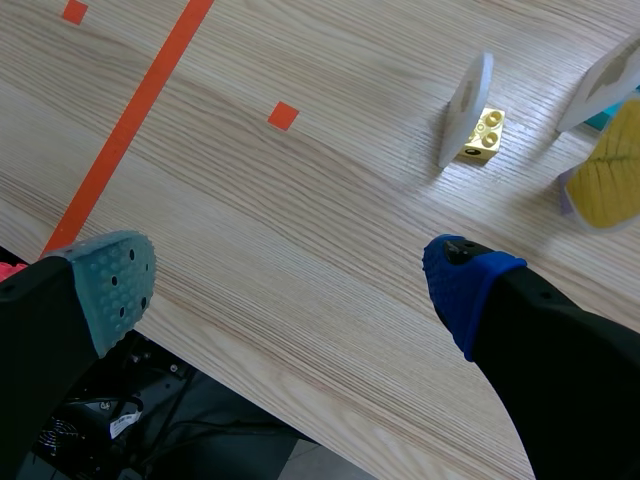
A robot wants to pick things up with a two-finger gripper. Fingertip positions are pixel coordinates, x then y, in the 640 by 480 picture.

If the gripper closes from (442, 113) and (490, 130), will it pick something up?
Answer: Yes

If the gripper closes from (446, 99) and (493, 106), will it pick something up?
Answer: Yes

